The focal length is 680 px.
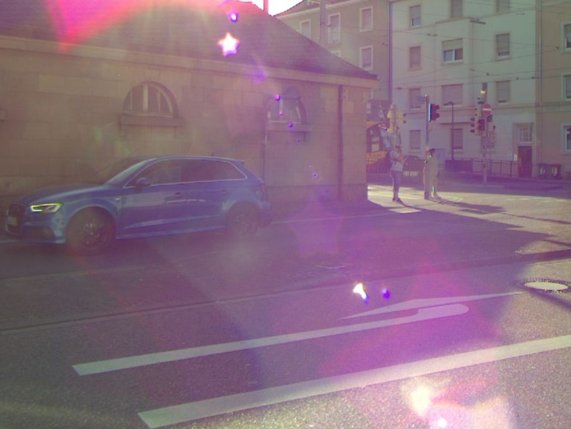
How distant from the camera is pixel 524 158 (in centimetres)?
4135

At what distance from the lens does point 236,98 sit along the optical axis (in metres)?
17.8

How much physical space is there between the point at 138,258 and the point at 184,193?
1797 mm

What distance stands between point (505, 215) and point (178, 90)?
8274 millimetres

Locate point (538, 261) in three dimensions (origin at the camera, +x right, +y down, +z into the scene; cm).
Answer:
(325, 58, 876)

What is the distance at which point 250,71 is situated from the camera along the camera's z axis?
59.1 ft

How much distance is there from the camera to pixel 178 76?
1659 cm

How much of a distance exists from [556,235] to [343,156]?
1052cm

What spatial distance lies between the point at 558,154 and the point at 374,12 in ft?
67.9

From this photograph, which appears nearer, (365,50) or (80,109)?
(80,109)

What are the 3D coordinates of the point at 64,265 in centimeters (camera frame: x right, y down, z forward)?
(-277, 59, 874)

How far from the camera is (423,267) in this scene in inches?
323

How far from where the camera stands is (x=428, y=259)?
8.48m

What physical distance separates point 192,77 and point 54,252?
320 inches

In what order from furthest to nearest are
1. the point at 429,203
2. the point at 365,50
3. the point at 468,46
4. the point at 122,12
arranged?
the point at 365,50
the point at 468,46
the point at 429,203
the point at 122,12

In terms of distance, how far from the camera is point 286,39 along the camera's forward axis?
19.9 meters

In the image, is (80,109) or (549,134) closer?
(80,109)

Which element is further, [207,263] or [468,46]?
[468,46]

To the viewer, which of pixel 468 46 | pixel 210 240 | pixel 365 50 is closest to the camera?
pixel 210 240

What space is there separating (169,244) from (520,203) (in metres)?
11.6

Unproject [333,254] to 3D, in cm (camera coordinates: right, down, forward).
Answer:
(62, 48, 866)

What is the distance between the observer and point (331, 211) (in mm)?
16645

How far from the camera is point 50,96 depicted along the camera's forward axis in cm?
1456
